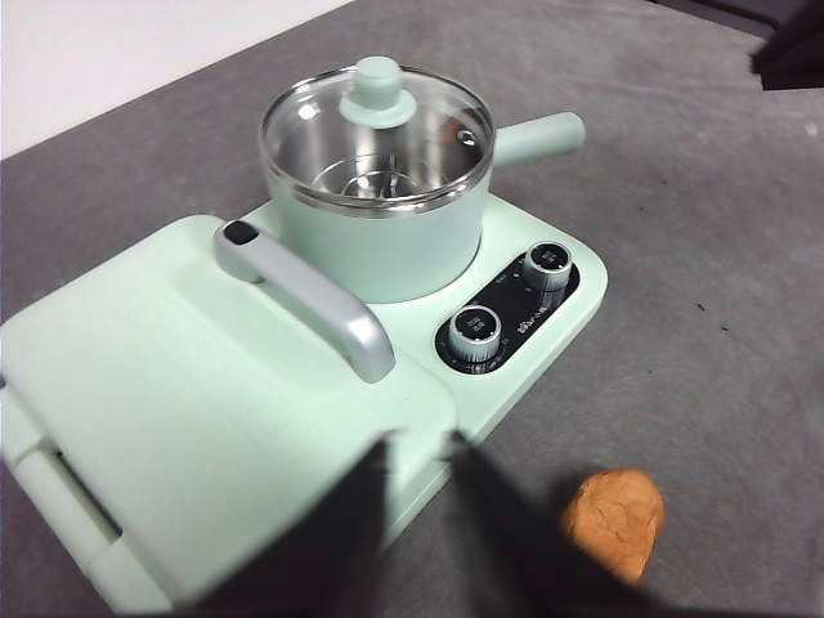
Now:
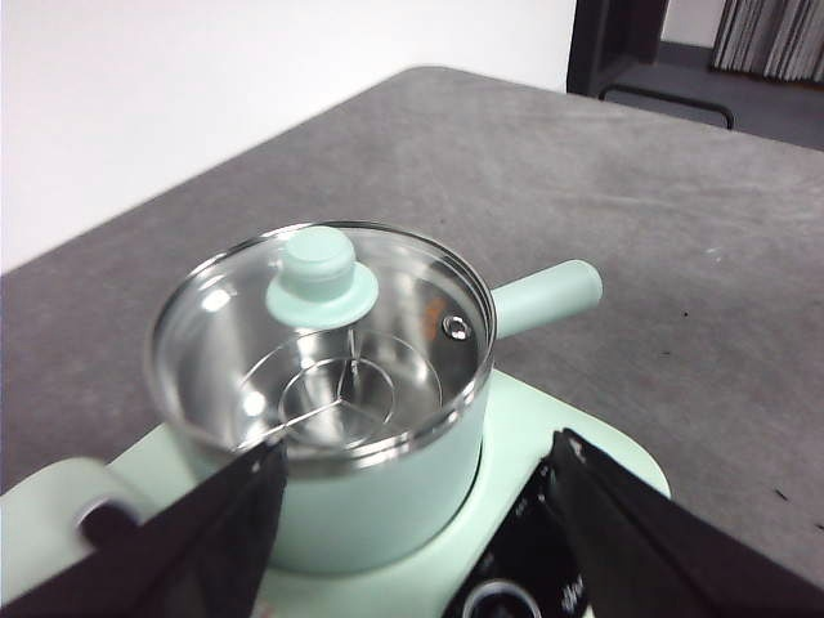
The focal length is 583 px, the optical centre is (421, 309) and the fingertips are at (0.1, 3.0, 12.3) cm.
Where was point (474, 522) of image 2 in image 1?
[468, 284]
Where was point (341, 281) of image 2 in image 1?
[392, 95]
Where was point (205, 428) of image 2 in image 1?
[301, 181]
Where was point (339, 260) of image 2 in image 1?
[391, 79]
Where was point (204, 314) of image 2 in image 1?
[299, 119]
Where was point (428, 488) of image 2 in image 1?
[437, 248]
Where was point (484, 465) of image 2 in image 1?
[479, 254]
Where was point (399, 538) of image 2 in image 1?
[416, 281]
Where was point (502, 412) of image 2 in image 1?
[497, 224]
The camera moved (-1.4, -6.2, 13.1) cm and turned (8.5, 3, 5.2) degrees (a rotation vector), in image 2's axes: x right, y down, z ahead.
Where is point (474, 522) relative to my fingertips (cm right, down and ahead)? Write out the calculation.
In image 1: (468, 284)
Lens distortion: small
Corrected for the turn = (468, 284) rotated by (-8.5, -3, -5.2) degrees = (439, 368)
Parallax in y = 368 − 522 = -154 px
Pixels from centre = 368 − 309 = 59 px
Depth = (focal length × move down − pixels from centre × move ahead) ÷ parallax = (583 × (-6.2) − 59 × 13.1) ÷ (-154) = (-3614.6 − 772.9) ÷ (-154) = -4387.5 ÷ (-154) = 28.5 cm
Right of the camera = (x − centre x) × depth ÷ focal length = (474 − 421) × 28.5 ÷ 583 = 2.6 cm
Down from the camera = (y − centre y) × depth ÷ focal length = (522 − 309) × 28.5 ÷ 583 = 10.4 cm
From the fingertips = (right, down, depth) − fingertips = (2.6, 10.4, 28.5) − (0.1, 3.0, 12.3) = (2.5, 7.4, 16.2) cm
Would closing now pinch that exact spot? no
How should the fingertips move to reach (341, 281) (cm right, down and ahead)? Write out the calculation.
In image 1: (392, 95)
Lens distortion: small
Corrected for the turn = (392, 95) rotated by (-8.5, -3, -5.2) degrees = (348, 193)
Parallax in y = 193 − 281 = -88 px
Pixels from centre = 193 − 309 = -116 px
Depth = (focal length × move down − pixels from centre × move ahead) ÷ parallax = (583 × (-6.2) − (-116) × 13.1) ÷ (-88) = (-3614.6 − (-1519.6)) ÷ (-88) = -2095 ÷ (-88) = 23.8 cm
Right of the camera = (x − centre x) × depth ÷ focal length = (341 − 421) × 23.8 ÷ 583 = -3.3 cm
Down from the camera = (y − centre y) × depth ÷ focal length = (281 − 309) × 23.8 ÷ 583 = -1.1 cm
From the fingertips = (right, down, depth) − fingertips = (-3.3, -1.1, 23.8) − (0.1, 3.0, 12.3) = (-3.4, -4.1, 11.5) cm
Would closing now pinch that exact spot? no
